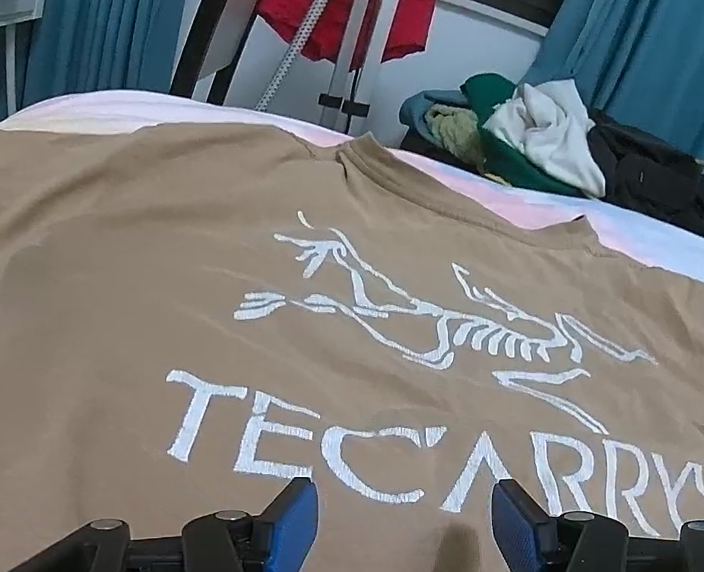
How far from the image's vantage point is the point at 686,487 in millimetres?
237

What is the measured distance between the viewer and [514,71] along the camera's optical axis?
62.02 inches

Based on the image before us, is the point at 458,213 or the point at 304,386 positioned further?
the point at 458,213

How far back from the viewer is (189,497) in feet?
0.595

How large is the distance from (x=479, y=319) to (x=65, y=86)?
5.530 ft

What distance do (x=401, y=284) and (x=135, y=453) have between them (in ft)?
0.684

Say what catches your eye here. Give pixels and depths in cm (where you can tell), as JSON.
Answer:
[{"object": "tan T-shirt", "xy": [325, 320], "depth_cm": 29.9}, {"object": "red garment", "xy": [335, 16]}]

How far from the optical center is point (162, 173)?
0.359 m

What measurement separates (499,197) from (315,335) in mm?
330

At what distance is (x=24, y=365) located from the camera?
0.201 metres

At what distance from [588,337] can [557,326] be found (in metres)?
0.023

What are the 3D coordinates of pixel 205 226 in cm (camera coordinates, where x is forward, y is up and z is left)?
(34.5, 3.8, 9.1)

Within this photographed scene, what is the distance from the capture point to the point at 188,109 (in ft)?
1.630

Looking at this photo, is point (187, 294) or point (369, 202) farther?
point (369, 202)

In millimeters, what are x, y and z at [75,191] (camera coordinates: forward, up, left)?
(315, 62, 169)

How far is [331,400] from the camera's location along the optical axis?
0.804 ft

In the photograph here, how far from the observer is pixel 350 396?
0.827 ft

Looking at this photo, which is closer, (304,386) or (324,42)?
(304,386)
